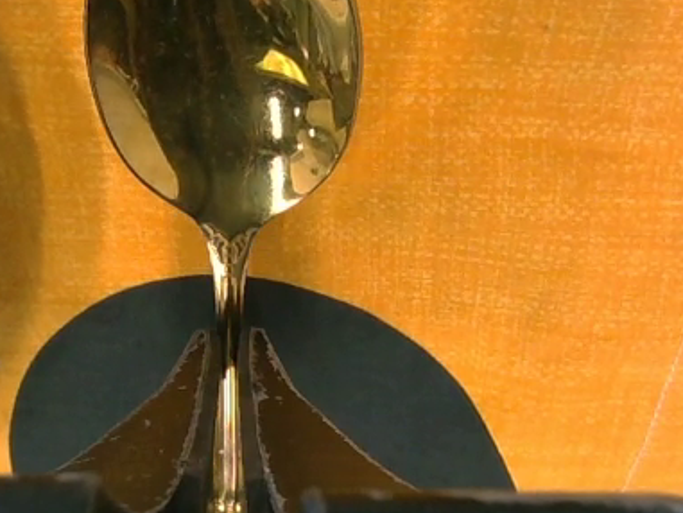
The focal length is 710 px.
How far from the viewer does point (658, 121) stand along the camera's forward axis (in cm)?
13.5

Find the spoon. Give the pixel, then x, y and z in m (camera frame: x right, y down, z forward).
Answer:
[223,27], at (-0.018, -0.035, 0.105)

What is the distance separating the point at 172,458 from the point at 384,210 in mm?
74

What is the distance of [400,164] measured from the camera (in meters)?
0.136

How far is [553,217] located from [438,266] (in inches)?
0.94

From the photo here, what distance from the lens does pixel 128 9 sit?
0.104 m

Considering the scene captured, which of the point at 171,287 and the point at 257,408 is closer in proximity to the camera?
the point at 257,408

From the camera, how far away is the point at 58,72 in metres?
0.124

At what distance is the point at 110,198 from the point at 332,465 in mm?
80

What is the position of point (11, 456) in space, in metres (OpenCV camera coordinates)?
(-0.085, 0.052, 0.173)

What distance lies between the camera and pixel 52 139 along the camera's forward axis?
0.130 metres

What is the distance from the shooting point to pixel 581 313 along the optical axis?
154 mm

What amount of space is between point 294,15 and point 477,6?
0.113 feet

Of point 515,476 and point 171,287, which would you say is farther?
point 515,476

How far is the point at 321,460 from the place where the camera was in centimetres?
8.2

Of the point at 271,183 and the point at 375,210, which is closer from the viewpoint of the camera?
the point at 271,183

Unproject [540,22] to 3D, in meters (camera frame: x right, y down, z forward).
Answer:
(0.033, -0.040, 0.124)

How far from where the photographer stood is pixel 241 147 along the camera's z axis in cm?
11.4
